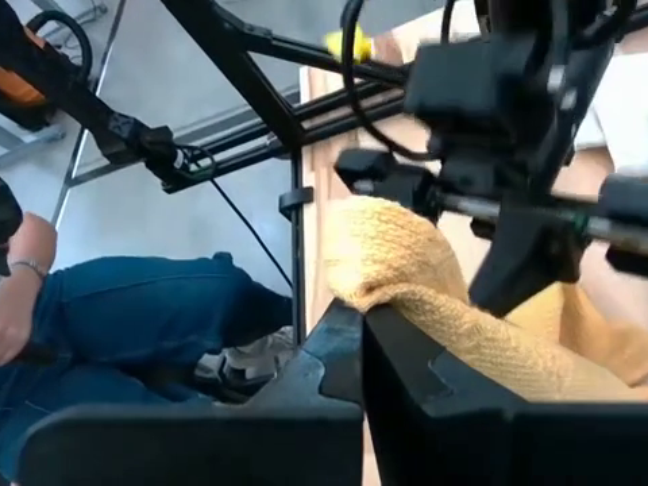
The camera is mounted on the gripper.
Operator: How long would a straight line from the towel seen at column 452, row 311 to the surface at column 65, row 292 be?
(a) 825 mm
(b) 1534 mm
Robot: (a) 825 mm
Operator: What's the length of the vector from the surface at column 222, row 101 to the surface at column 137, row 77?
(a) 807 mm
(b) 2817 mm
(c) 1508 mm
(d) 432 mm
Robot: (a) 807 mm
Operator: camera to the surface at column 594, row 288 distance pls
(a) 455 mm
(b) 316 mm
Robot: (a) 455 mm
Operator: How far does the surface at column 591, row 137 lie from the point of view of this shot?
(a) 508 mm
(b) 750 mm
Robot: (a) 508 mm
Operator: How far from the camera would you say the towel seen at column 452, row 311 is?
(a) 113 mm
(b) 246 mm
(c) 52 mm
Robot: (a) 113 mm
